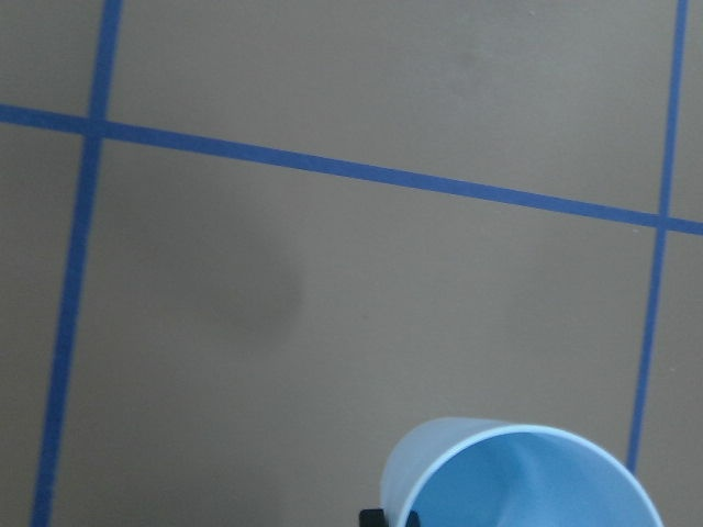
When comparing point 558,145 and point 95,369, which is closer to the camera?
point 95,369

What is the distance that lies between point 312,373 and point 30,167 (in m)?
0.202

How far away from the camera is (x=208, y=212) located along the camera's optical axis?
0.307m

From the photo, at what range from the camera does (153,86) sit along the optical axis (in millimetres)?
297

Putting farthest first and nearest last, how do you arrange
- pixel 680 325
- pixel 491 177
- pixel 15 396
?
pixel 680 325 → pixel 491 177 → pixel 15 396

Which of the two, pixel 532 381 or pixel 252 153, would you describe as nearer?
pixel 252 153

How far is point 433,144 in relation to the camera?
1.127 ft

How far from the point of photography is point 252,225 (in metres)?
0.314

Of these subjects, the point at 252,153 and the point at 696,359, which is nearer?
the point at 252,153

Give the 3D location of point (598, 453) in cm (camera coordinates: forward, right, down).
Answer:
(19.9, 9.6, 7.4)

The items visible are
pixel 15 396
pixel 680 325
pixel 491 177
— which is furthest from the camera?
pixel 680 325

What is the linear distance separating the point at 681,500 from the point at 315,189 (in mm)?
387

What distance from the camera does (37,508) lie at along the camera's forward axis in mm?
289

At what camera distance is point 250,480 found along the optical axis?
12.59 inches

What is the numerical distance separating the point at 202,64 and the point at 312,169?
89 millimetres

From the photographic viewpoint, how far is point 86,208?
11.42 inches

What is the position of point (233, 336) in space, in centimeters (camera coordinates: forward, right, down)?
(31.4, -7.3, 4.4)

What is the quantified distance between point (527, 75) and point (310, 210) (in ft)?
0.605

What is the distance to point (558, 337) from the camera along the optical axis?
375 mm

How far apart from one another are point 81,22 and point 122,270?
14.2cm

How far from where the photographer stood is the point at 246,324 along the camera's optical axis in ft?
1.035

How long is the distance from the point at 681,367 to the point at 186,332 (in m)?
0.379

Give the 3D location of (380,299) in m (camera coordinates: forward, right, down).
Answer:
(0.338, 0.019, 0.022)
